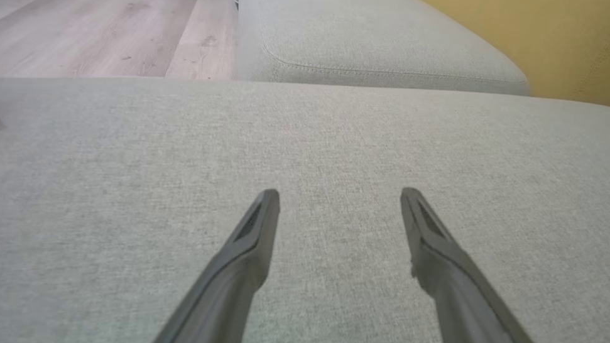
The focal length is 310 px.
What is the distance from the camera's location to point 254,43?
55.2 cm

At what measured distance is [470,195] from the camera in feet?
0.64

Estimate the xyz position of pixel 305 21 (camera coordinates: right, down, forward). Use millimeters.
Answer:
(2, -273, 558)

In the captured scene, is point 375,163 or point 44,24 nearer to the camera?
point 375,163

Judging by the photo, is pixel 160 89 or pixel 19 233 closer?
pixel 19 233

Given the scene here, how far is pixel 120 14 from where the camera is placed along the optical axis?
4.973ft

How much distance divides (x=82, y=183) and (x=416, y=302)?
7.34 inches

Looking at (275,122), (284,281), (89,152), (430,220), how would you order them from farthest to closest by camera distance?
1. (275,122)
2. (89,152)
3. (284,281)
4. (430,220)

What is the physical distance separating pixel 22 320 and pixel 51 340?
0.02 m

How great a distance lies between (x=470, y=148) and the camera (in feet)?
0.79

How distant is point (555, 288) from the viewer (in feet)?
0.48

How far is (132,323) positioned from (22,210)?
91mm

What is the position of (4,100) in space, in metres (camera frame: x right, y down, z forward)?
(-0.229, -0.054, 0.247)

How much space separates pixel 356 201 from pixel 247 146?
86mm

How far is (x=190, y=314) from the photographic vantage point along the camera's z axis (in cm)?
6.4

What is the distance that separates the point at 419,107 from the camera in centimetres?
30.3

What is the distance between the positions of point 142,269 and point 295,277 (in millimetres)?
68

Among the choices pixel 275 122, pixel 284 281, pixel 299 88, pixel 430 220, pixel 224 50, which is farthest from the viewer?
pixel 224 50

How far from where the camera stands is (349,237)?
162 millimetres

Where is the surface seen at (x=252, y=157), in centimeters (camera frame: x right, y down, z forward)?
(-3.4, -0.9, 20.6)

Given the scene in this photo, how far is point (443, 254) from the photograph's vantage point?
73 mm

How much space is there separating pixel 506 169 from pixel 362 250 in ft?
0.49

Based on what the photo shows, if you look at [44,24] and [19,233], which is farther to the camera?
[44,24]
